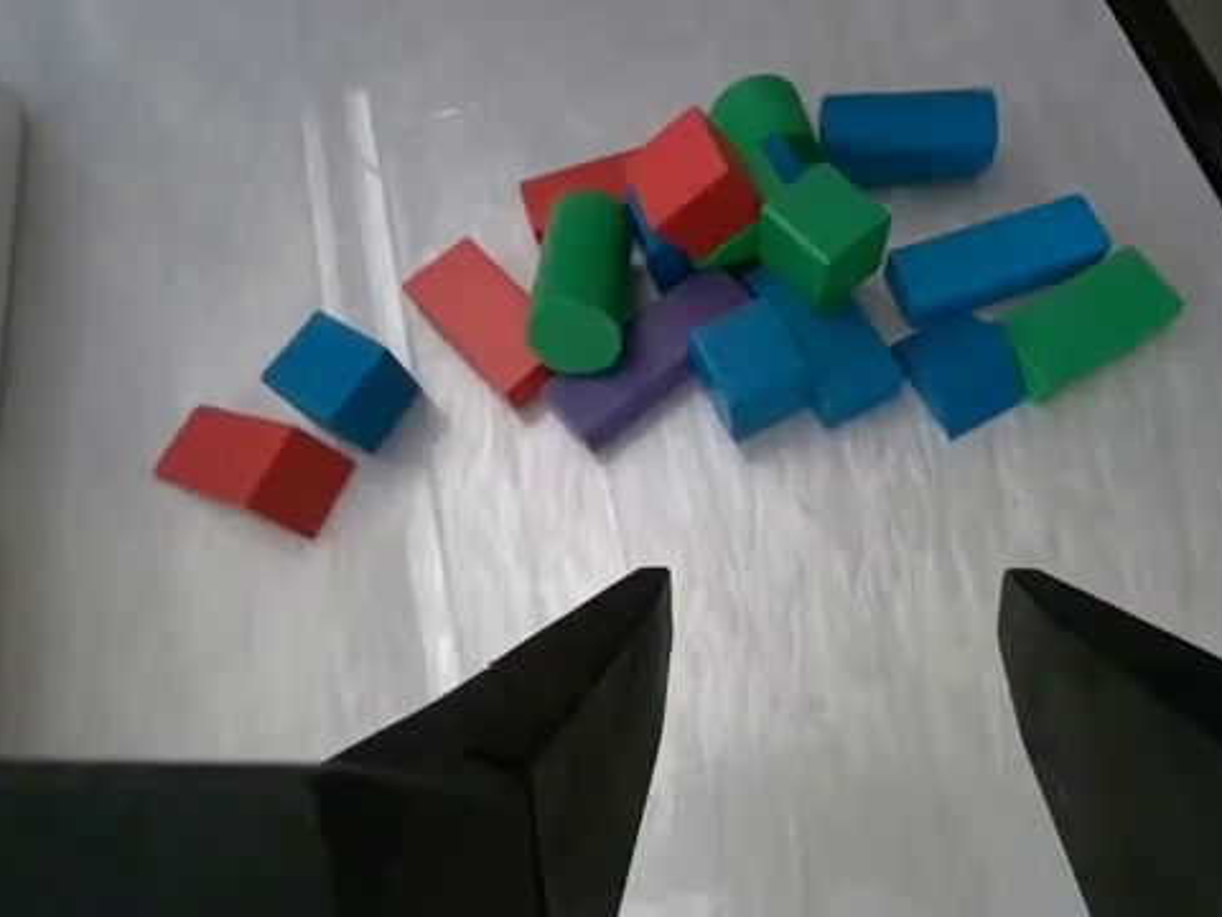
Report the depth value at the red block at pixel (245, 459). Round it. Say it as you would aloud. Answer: Twenty-six centimetres
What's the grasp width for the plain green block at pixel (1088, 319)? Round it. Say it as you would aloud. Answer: Three centimetres
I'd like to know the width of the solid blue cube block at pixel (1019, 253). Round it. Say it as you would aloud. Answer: Three centimetres
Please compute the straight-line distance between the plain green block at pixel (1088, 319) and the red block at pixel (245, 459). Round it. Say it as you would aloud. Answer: Twenty-eight centimetres
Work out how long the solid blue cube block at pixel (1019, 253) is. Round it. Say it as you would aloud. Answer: Eight centimetres
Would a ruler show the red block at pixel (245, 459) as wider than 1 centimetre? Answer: Yep
